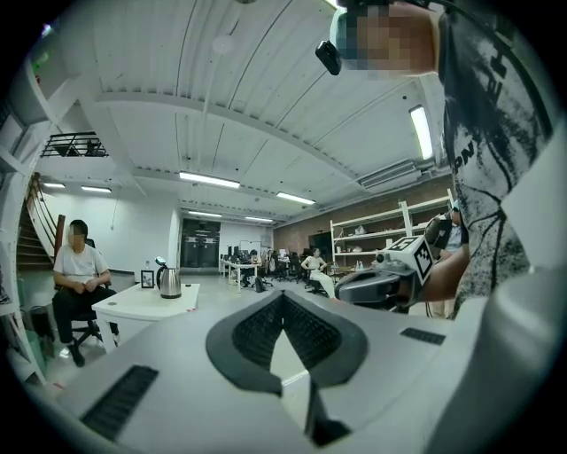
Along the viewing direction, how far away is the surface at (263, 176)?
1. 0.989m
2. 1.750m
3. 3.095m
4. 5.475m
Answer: 3
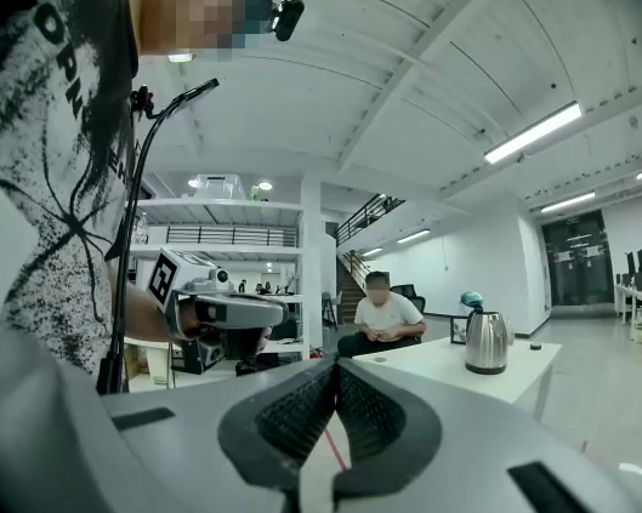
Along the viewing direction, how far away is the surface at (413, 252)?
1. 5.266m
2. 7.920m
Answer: 1
